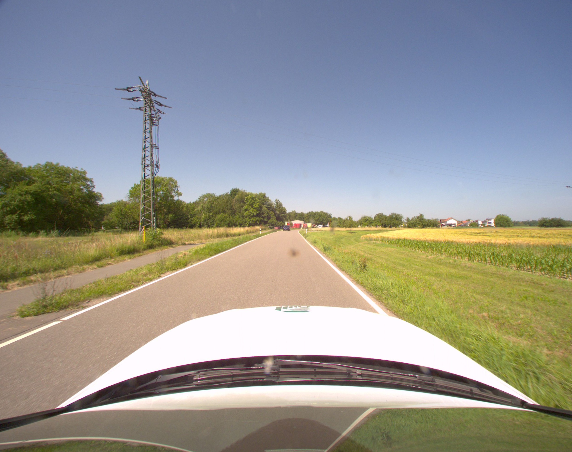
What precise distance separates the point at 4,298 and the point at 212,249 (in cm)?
743

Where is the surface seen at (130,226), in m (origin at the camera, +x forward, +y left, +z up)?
(53.87, 40.14, -0.36)

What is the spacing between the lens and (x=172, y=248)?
1827 cm

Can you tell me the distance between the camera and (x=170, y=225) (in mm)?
64741

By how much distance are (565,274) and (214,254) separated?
55.8 feet

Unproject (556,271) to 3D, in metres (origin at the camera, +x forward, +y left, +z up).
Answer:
(10.38, -12.94, -2.23)

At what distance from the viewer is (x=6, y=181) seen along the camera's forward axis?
29.8m

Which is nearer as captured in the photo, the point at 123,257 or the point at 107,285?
the point at 107,285

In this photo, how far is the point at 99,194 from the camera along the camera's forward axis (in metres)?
40.7

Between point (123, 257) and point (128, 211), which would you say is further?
point (128, 211)

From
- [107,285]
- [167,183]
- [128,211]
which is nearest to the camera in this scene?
[107,285]

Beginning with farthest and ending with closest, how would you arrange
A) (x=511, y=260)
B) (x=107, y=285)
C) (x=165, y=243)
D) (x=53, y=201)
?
(x=53, y=201) > (x=165, y=243) > (x=511, y=260) > (x=107, y=285)

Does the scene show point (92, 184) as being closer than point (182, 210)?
Yes

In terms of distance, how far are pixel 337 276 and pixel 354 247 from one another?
16367 mm

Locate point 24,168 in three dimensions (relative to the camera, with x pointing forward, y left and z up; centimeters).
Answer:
(3664, 4550, 949)

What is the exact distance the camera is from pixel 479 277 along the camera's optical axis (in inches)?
360

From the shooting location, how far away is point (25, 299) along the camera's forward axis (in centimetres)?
529

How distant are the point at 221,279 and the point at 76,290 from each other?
350 centimetres

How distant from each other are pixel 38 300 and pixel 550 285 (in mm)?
15325

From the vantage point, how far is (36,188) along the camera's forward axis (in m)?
29.6

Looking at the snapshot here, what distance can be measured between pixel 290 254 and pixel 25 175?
1844 inches

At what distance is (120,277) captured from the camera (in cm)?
662

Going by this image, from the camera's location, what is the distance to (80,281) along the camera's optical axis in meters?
7.09
